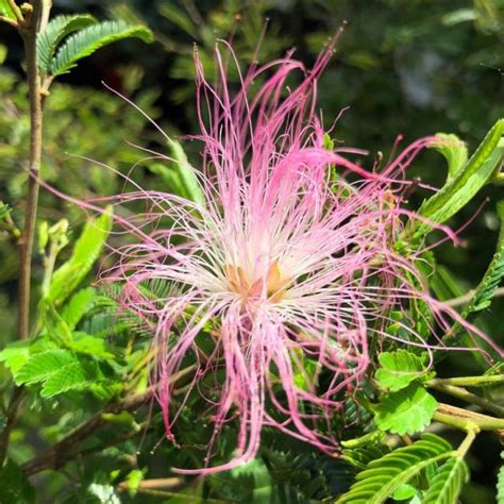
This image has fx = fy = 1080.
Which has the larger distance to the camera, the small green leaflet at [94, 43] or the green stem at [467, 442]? the small green leaflet
